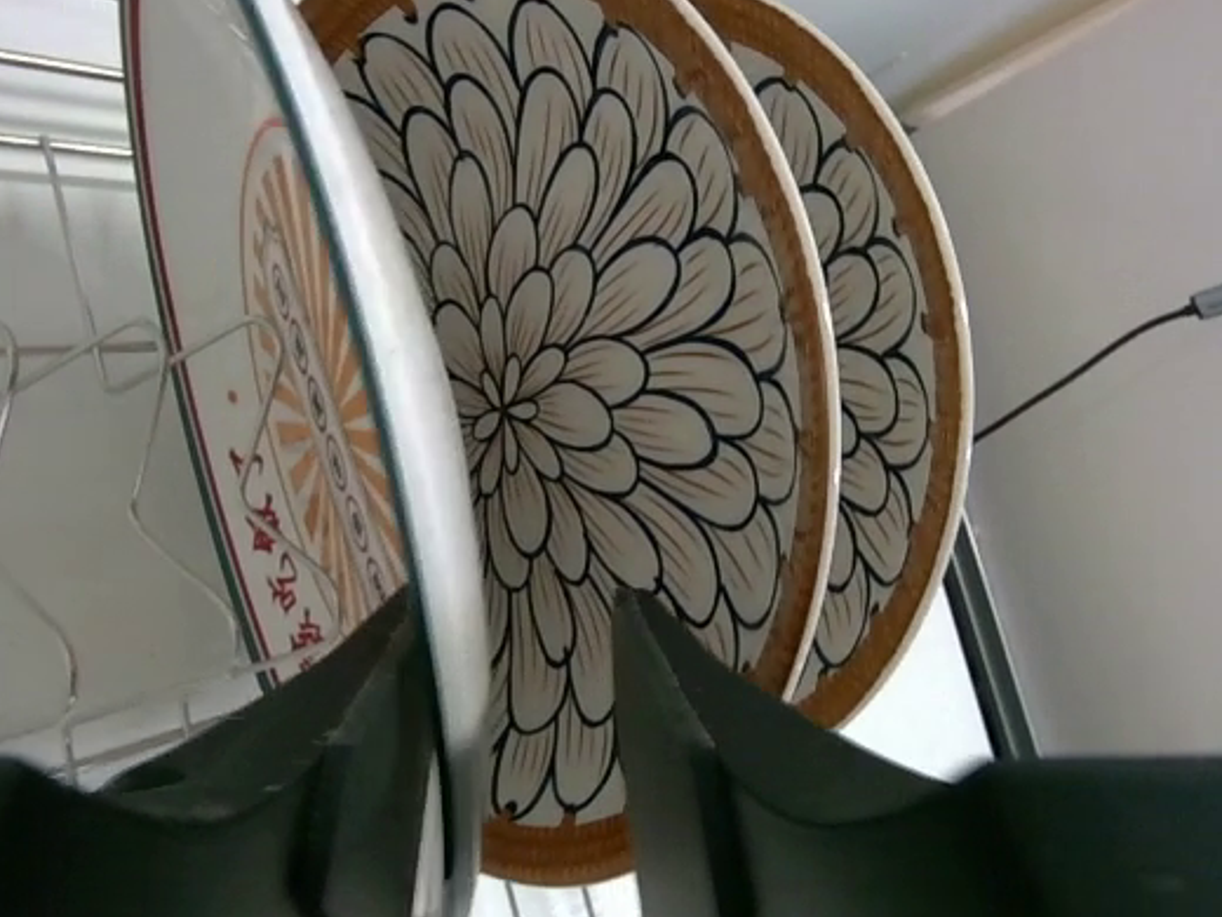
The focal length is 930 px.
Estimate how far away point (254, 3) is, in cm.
10.8
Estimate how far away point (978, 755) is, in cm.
57.3
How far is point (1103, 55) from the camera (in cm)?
69.7
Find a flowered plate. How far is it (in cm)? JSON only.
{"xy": [870, 201], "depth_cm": 17.7}
